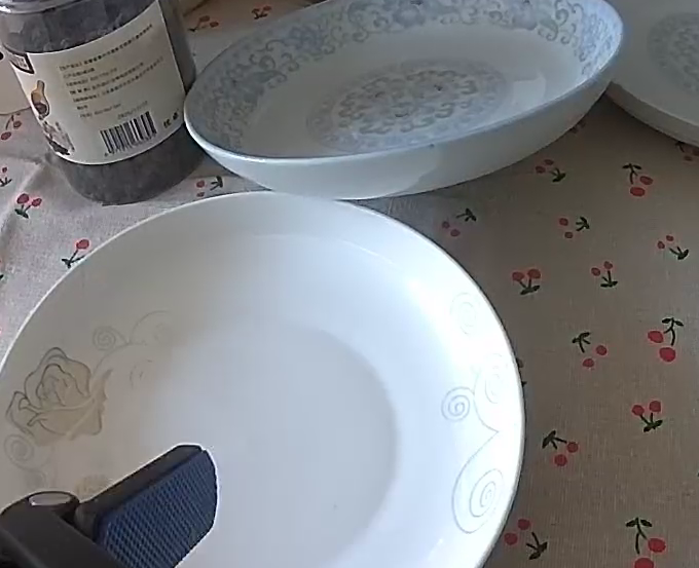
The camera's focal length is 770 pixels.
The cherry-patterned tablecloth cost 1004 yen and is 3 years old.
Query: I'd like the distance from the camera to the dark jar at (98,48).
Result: approximately 262 millimetres
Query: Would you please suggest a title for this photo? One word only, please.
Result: Tableware
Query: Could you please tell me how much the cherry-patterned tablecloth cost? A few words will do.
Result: 1004 yen
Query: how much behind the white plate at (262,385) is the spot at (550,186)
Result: approximately 42 millimetres
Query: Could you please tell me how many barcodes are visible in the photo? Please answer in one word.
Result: One
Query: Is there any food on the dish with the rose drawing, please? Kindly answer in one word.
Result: No
